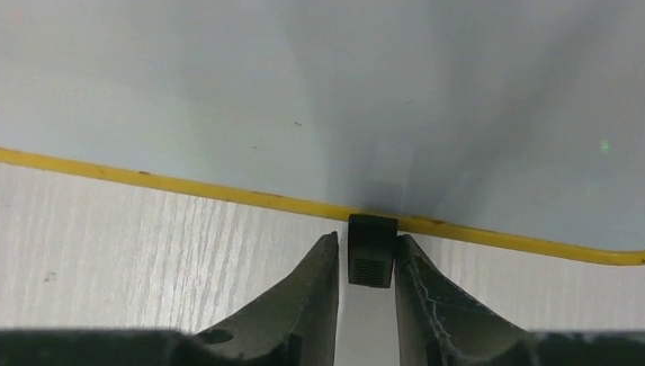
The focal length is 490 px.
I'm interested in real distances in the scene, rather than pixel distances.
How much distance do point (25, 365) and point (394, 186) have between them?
0.129 m

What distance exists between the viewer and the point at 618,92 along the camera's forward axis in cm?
13.8

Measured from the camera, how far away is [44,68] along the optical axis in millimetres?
155

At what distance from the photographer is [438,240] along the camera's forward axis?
0.158 meters

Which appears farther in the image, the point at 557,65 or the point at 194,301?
the point at 194,301

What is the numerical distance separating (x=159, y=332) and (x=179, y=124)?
13.1 centimetres

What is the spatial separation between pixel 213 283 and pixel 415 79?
0.094 m

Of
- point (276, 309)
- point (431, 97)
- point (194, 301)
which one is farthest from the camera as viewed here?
point (194, 301)

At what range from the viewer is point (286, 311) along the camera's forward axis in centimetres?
8.7

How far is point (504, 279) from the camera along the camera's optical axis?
15.7cm

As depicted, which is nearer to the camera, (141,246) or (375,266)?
(375,266)

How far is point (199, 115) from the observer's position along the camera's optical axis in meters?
0.157

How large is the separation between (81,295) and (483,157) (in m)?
0.141

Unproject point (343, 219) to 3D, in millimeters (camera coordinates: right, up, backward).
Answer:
(7, -12, -161)

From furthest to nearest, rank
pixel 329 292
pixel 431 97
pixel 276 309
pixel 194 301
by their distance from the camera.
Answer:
pixel 194 301 → pixel 431 97 → pixel 329 292 → pixel 276 309

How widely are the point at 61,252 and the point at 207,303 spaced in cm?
5.2

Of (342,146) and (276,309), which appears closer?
(276,309)

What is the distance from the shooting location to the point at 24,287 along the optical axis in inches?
6.80

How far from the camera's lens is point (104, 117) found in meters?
0.162

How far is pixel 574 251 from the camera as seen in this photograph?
154 mm

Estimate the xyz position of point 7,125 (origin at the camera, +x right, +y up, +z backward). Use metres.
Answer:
(-0.101, 0.018, -0.167)

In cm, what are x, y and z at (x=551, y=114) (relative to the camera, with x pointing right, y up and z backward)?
(7.0, 2.1, -14.3)

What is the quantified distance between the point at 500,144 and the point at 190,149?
9.9 cm
